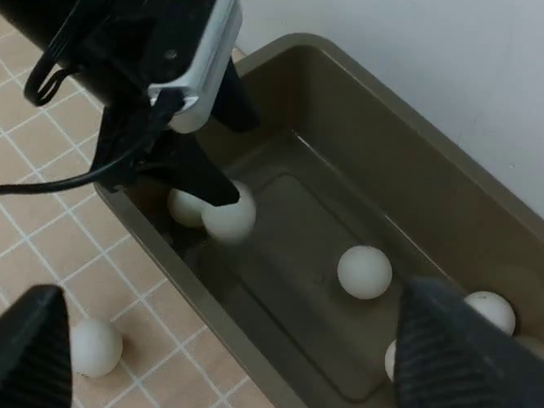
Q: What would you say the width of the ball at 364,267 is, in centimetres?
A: 4.0 cm
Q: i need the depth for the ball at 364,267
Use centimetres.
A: 55.1 cm
